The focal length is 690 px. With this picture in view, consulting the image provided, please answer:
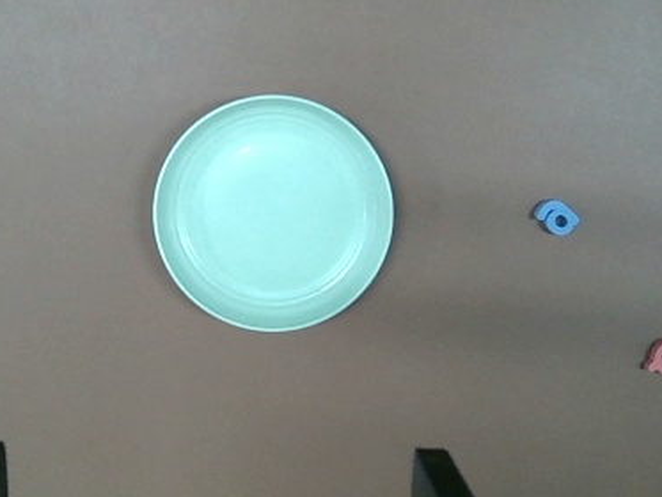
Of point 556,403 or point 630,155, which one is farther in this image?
point 556,403

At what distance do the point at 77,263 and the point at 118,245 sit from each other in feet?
0.13

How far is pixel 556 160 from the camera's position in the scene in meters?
0.60

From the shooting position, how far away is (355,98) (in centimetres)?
58.2

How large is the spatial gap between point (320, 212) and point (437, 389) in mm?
194

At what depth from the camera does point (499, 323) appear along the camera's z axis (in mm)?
630

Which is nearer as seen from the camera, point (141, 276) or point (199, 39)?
point (199, 39)

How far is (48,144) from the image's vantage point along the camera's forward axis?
0.57m

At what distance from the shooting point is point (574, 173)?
60.9cm

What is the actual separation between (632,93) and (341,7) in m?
0.25

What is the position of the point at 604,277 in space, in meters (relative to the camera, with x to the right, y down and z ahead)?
(0.236, 0.025, 0.629)

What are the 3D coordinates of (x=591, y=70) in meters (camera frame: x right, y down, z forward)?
(0.216, -0.149, 0.593)

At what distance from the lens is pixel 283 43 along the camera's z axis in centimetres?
56.8

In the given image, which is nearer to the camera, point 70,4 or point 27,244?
point 70,4

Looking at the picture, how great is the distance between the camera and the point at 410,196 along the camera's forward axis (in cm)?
60.2

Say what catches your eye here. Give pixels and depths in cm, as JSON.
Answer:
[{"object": "green plate", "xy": [272, 215], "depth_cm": 59.3}]

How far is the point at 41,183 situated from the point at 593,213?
0.48 meters

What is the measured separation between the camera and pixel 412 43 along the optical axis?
0.58m
